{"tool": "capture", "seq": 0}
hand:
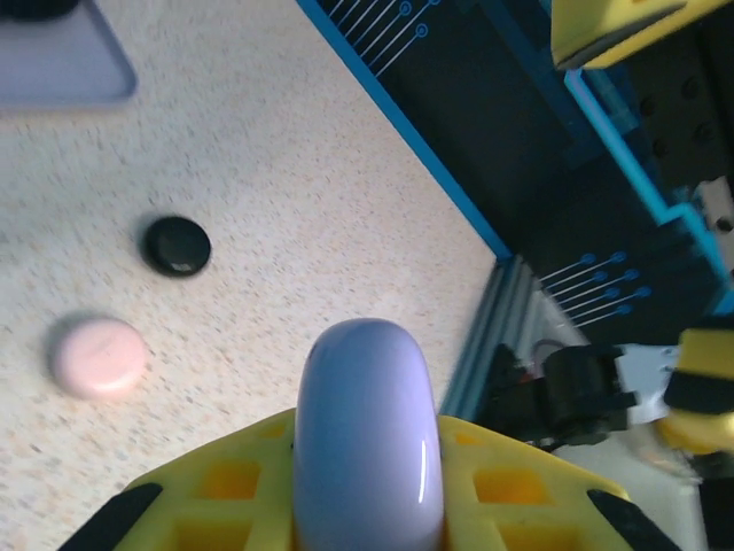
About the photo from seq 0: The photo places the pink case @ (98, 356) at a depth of 0.256 meters.
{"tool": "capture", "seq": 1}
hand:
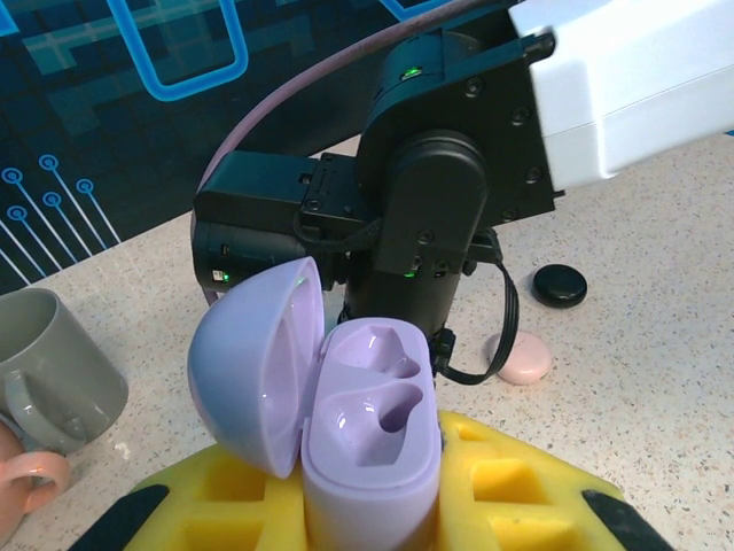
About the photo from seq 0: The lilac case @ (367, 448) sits 0.054 meters from the camera.
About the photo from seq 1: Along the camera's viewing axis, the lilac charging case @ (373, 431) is 0.069 meters out.
